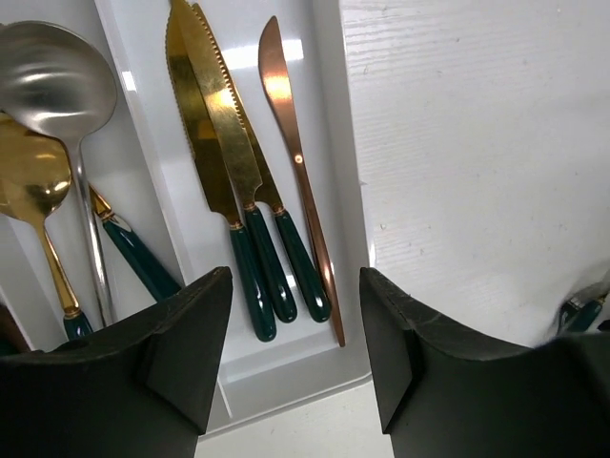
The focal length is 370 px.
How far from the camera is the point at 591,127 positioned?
284 mm

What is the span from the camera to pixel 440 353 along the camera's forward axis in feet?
0.206

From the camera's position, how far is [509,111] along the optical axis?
0.259 metres

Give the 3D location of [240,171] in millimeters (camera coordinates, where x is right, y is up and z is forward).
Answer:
(-38, 36, 211)

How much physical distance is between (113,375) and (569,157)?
1.110 feet

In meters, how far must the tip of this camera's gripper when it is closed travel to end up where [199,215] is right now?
0.092

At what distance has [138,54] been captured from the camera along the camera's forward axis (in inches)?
7.18

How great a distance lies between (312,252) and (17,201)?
160mm

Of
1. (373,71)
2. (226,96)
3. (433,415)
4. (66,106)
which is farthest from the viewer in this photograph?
(373,71)

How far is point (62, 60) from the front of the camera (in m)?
0.155

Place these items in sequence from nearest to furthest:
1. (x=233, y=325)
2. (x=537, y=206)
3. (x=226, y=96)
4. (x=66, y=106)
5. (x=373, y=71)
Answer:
(x=66, y=106) → (x=226, y=96) → (x=373, y=71) → (x=233, y=325) → (x=537, y=206)

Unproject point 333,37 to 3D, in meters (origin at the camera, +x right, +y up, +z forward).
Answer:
(0.014, 0.110, 0.208)

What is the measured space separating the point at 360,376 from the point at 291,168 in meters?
0.143

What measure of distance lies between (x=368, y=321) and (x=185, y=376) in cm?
6.2

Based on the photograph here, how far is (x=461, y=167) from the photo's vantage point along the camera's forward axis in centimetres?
26.3

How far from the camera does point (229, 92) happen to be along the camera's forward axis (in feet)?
0.651

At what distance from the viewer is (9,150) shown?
17.3cm

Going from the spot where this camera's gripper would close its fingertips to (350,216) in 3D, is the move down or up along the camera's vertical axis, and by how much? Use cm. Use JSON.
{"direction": "up", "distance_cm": 2.8}

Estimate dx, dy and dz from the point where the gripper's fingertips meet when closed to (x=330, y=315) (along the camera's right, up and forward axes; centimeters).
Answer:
(2.1, -3.9, 10.6)

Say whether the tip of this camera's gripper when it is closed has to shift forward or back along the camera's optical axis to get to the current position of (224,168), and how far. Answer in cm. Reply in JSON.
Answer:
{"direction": "forward", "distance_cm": 5.9}

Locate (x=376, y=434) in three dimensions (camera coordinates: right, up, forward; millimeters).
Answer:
(61, -178, 329)

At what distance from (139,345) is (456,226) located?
252 millimetres

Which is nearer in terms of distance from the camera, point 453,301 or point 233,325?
point 233,325

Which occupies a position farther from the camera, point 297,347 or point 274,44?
point 297,347

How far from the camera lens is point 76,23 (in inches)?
6.74

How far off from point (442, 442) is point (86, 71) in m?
0.187

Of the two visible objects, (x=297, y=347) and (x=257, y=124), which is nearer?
(x=257, y=124)
